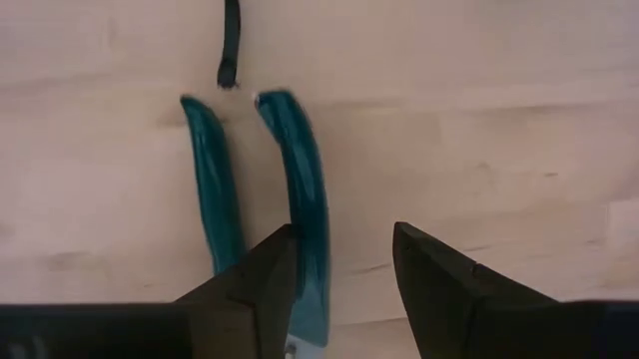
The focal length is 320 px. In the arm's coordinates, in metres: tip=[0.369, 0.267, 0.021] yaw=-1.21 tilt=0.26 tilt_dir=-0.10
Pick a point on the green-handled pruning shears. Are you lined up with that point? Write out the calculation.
Green-handled pruning shears: at (299, 189)
Going straight down, the gripper lands at: (334, 216)
Offset right in the image ≈ -0.017 m
Offset up in the image ≈ 0.015 m
Image right, in the arm's axes = (cos(yaw), sin(yaw)) = (cos(-1.21), sin(-1.21)) = (0.353, -0.936)
Image up, in the arm's axes = (-sin(yaw), cos(yaw)) = (0.936, 0.353)
Move = offset right · image right + offset up · image up = -0.017 · (0.353, -0.936) + 0.015 · (0.936, 0.353) = (0.008, 0.021) m
New position = tip + move = (0.369, 0.267) + (0.008, 0.021) = (0.377, 0.288) m
Distance to move = √(0.008² + 0.021²) = 0.022 m
Lined up (within 0.02 m)? 0.022 ≥ 0.02, so no
